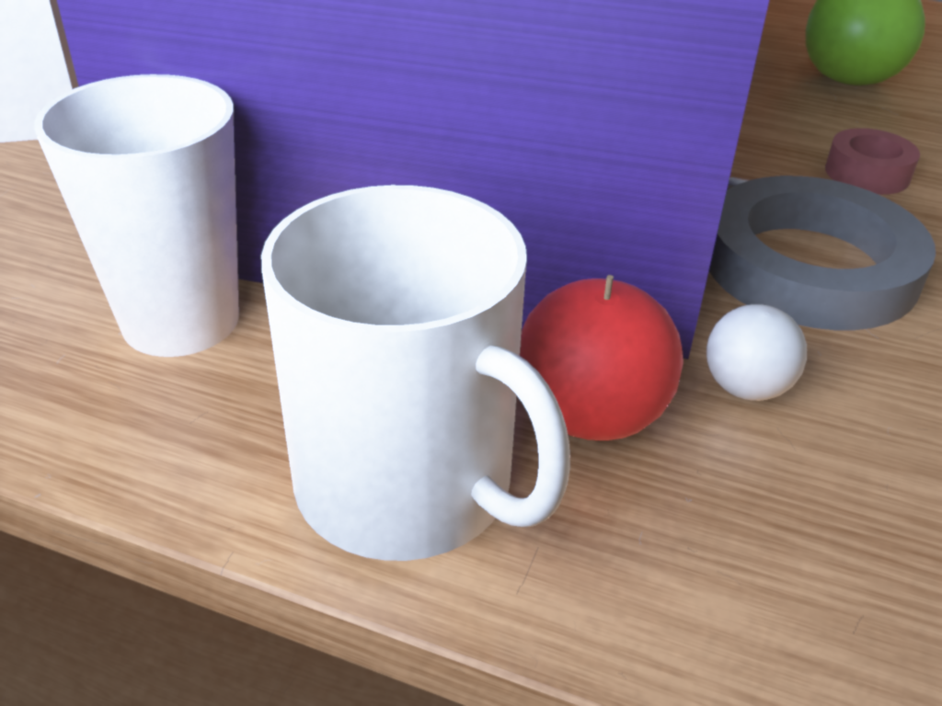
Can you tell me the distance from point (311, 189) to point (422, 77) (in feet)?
0.274

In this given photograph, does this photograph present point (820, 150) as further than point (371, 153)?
Yes

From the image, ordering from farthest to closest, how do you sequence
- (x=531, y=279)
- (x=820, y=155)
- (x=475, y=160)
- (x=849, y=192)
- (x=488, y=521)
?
1. (x=820, y=155)
2. (x=849, y=192)
3. (x=531, y=279)
4. (x=475, y=160)
5. (x=488, y=521)

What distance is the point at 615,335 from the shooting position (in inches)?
14.28

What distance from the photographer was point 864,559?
0.356m

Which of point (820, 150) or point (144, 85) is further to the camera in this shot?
point (820, 150)

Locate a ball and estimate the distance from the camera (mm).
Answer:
[756,352], 397 mm

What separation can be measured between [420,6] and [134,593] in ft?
3.731

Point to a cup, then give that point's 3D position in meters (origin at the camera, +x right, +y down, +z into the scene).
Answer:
[153, 203], at (-0.128, -0.060, 0.378)

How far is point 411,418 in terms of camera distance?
1.001 ft

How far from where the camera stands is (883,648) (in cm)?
32.6

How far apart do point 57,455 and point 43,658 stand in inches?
38.87

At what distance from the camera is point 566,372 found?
36.5 centimetres

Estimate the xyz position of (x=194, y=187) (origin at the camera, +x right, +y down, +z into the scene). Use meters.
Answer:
(-0.113, -0.068, 0.384)

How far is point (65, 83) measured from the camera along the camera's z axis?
58.6 cm

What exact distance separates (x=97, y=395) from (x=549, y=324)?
0.671 ft

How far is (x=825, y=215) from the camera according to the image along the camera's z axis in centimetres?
53.0

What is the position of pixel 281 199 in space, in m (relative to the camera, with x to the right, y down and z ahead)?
(-0.091, -0.074, 0.449)

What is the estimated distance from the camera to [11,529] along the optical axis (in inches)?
15.28
